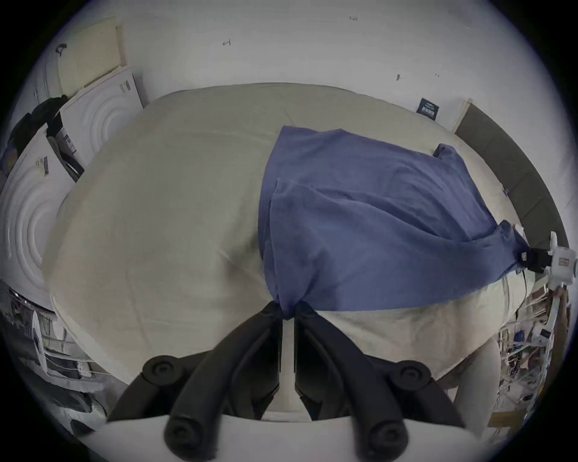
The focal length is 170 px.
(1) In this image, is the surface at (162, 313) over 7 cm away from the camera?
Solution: Yes
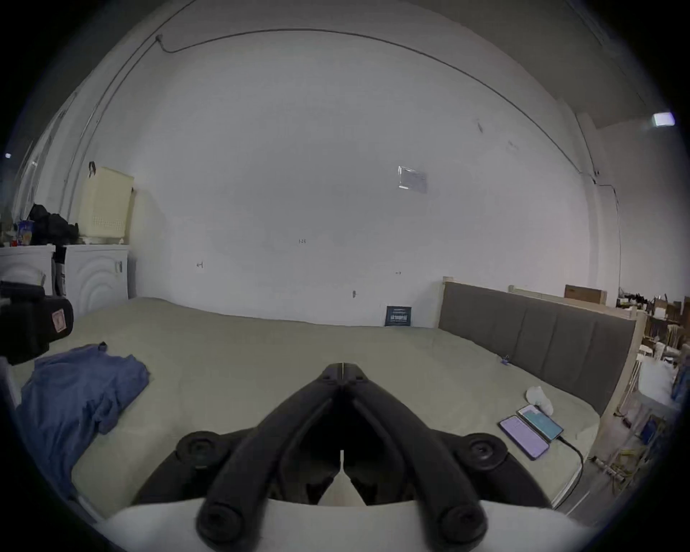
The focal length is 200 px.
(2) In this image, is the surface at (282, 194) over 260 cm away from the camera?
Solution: No
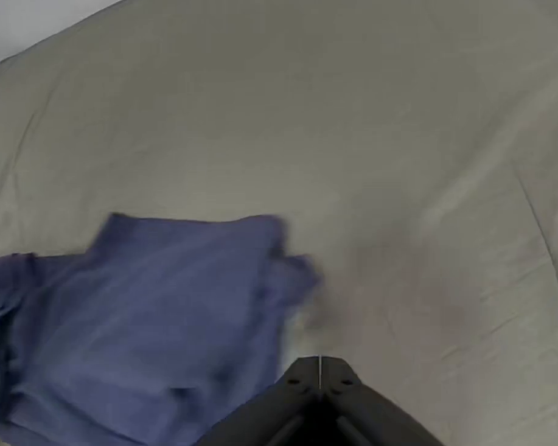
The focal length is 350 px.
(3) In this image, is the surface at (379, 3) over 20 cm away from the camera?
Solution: Yes
